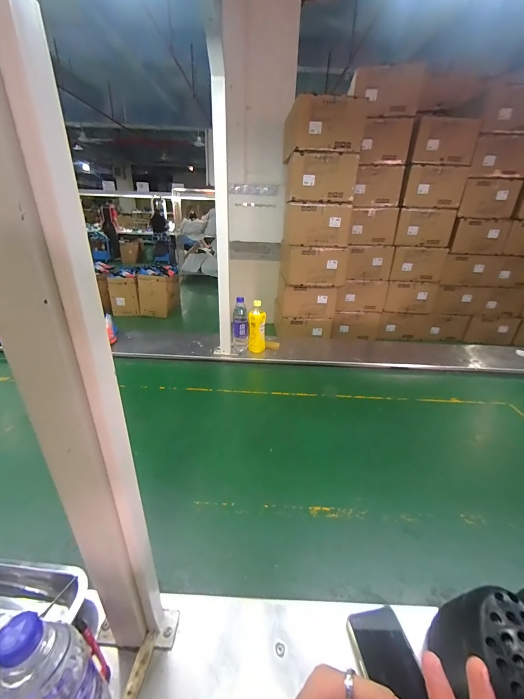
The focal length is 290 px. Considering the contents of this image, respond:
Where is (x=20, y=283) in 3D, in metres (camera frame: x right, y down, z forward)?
(-0.149, -0.040, 0.178)

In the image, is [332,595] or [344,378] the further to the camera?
[344,378]

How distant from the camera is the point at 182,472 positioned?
0.698 meters

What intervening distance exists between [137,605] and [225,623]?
14.9cm

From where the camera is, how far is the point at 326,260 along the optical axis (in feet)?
8.567

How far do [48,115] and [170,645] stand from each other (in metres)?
0.591

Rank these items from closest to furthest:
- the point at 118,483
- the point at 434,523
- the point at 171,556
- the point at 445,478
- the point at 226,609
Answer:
the point at 118,483
the point at 226,609
the point at 171,556
the point at 434,523
the point at 445,478

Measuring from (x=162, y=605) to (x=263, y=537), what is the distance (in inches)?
7.87

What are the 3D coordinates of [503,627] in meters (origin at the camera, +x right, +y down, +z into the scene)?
(0.263, 0.304, 0.316)

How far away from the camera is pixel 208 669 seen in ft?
1.272

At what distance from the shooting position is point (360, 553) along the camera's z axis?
0.542 metres

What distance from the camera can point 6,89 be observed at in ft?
0.489

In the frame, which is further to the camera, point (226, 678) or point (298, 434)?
point (298, 434)

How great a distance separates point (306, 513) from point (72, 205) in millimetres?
645

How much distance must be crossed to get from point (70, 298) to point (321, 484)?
0.666 m

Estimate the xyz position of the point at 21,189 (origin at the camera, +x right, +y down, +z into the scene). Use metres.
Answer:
(-0.132, -0.088, 0.159)

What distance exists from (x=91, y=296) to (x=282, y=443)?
2.226ft

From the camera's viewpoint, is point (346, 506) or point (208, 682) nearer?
point (208, 682)

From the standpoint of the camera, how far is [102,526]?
30.0cm

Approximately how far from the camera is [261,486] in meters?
0.705

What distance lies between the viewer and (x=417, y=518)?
2.004ft

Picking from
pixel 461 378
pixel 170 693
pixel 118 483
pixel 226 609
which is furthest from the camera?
pixel 461 378

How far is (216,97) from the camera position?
2.950 ft
